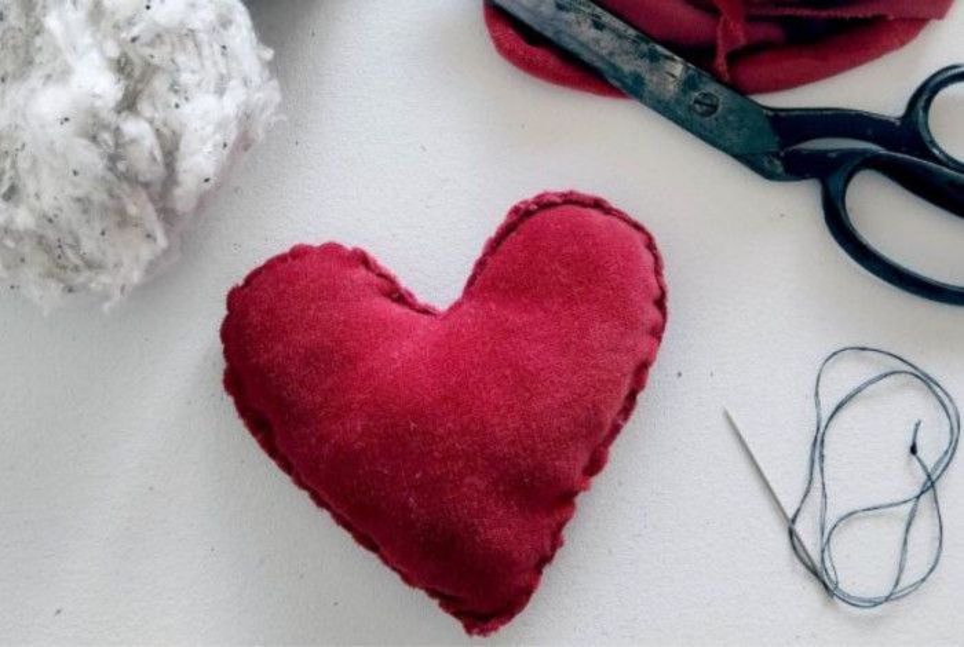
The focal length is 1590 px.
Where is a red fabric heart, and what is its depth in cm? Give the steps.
Position in the image: (453, 391)
Edge pixels: (271, 453), (664, 317)
Span in pixels = sqrt((664 - 271)^2 + (453 - 317)^2) = 416 px
Real span ≈ 10.7 cm
Distance from the camera = focal length * real span / span in pixels = 1590 * 10.7 / 416 = 40.9 cm
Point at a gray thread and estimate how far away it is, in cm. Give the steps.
Position in the image: (912, 503)
Edge pixels: (851, 605), (898, 357)
Span in pixels = sqrt((898 - 851)^2 + (605 - 357)^2) = 252 px
Real span ≈ 6.8 cm
Distance from the camera = focal length * real span / span in pixels = 1590 * 6.8 / 252 = 42.9 cm
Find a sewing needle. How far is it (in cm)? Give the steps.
Position in the image: (769, 486)
Edge pixels: (723, 408), (825, 587)
Span in pixels = sqrt((825 - 723)^2 + (587 - 408)^2) = 206 px
Real span ≈ 5.6 cm
Distance from the camera = focal length * real span / span in pixels = 1590 * 5.6 / 206 = 43.2 cm
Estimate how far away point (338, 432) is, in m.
0.406
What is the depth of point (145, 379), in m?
0.441
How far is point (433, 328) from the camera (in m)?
0.413
